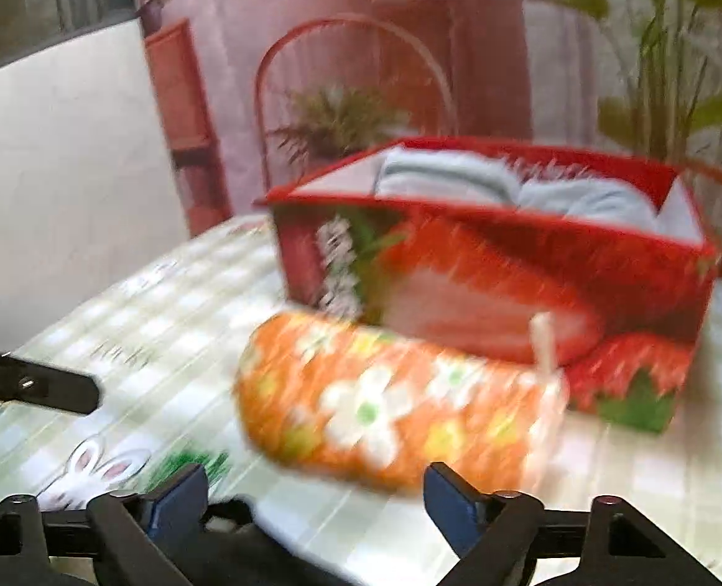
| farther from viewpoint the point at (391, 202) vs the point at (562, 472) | the point at (391, 202) |
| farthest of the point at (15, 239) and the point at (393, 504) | the point at (15, 239) |
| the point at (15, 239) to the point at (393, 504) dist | 122.8 cm |
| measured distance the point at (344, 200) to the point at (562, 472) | 22.7 cm |
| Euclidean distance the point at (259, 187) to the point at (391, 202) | 74.1 cm |
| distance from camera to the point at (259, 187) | 97.8 cm |
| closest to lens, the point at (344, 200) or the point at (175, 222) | the point at (344, 200) |
